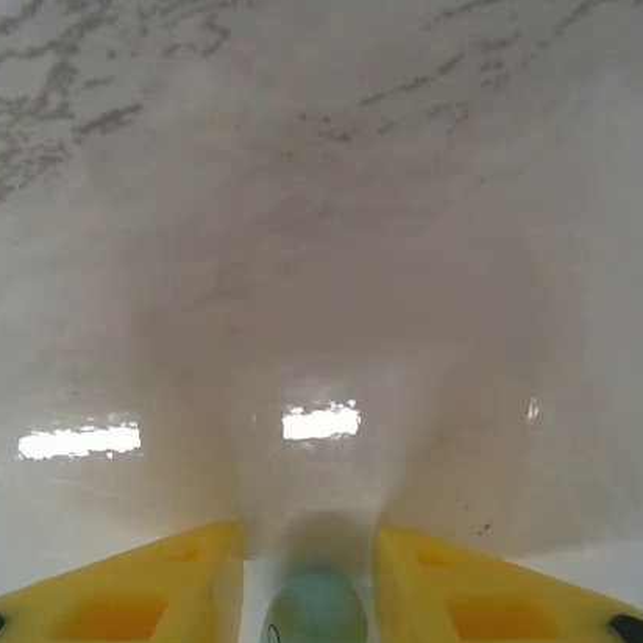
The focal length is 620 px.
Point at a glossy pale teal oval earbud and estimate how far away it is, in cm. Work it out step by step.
Pixel: (314, 632)
Edges: (262, 628), (365, 628)
Apparent span = 365 − 262 = 103 px
Real span ≈ 1.5 cm
Depth = focal length × real span / apparent span = 620 × 1.5 / 103 = 9.0 cm
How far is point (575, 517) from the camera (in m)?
0.09
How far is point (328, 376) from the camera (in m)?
0.08
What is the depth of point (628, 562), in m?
0.09
